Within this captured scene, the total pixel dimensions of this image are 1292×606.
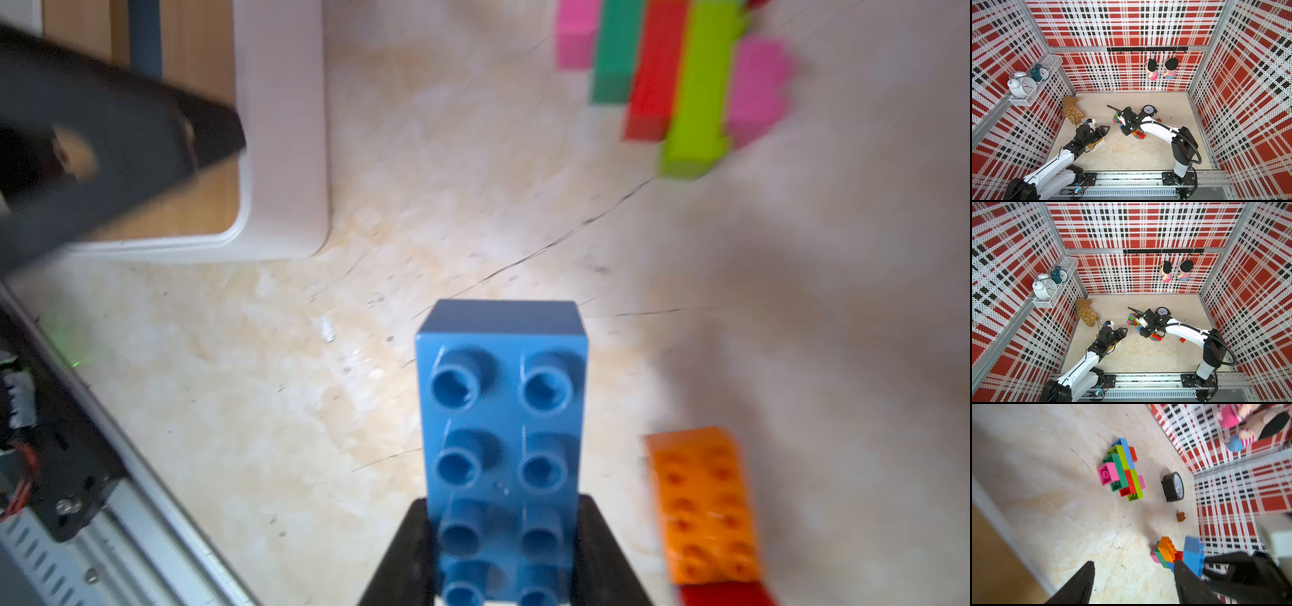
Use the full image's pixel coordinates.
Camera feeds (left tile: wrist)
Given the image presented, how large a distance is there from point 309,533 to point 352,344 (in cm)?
11.5

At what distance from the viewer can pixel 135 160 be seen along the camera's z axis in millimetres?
81

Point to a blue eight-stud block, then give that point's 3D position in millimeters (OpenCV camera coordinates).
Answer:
(503, 421), at (4, 21, 74)

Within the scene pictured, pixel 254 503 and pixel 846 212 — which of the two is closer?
pixel 846 212

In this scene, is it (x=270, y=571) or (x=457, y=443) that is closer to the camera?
(x=457, y=443)

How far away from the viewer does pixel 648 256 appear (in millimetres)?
197

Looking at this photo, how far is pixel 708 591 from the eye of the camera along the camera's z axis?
140 mm

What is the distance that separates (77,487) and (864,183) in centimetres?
48.8

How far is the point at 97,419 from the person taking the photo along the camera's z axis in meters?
0.28

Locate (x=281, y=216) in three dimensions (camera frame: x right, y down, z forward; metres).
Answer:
(-0.100, -0.040, 0.195)

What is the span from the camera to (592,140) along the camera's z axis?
203 millimetres

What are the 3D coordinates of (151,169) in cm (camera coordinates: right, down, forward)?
(-6.8, -2.5, 8.2)

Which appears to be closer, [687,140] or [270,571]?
[687,140]

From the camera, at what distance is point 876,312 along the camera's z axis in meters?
0.17

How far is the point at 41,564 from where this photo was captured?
29.0cm

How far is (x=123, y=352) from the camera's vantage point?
0.899 feet

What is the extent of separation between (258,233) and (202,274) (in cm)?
10.2

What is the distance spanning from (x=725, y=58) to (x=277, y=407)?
29.2cm
